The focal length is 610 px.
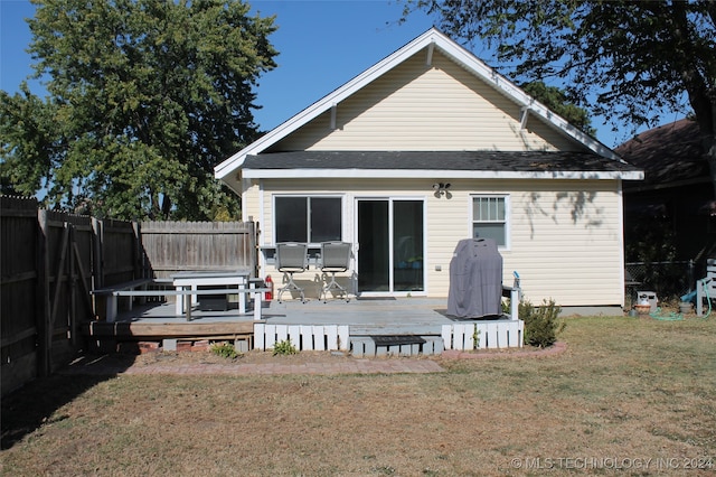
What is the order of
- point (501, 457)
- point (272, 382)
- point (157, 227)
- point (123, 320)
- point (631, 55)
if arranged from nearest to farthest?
1. point (501, 457)
2. point (272, 382)
3. point (123, 320)
4. point (157, 227)
5. point (631, 55)

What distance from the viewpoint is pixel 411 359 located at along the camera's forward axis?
8.25 meters

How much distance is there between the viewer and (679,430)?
5.25 meters

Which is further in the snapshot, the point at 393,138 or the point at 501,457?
the point at 393,138

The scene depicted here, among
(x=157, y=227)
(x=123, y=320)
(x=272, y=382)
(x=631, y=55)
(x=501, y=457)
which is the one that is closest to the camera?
(x=501, y=457)

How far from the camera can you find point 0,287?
6.10 metres

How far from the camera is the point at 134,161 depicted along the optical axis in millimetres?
24656

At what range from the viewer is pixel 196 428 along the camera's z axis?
17.6ft

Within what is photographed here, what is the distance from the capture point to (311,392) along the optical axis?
654cm

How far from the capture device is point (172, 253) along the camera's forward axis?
11992 mm

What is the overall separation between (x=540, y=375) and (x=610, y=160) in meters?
7.40

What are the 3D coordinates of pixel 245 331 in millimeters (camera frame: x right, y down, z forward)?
(-1597, 1327, 8719)

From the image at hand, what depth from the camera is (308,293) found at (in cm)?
1215

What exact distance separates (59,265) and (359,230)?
606 centimetres

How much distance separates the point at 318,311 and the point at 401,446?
553cm

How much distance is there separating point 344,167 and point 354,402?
20.9ft

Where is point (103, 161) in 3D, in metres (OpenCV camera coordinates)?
(-10.45, -3.15, 25.20)

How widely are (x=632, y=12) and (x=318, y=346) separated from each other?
371 inches

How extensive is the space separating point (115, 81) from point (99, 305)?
18760mm

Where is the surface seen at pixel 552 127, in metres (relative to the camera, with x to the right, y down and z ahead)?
(4.25, -2.44, 13.44)

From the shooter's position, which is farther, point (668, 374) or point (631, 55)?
point (631, 55)

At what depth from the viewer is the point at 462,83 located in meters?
13.3

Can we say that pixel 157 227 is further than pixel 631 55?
No
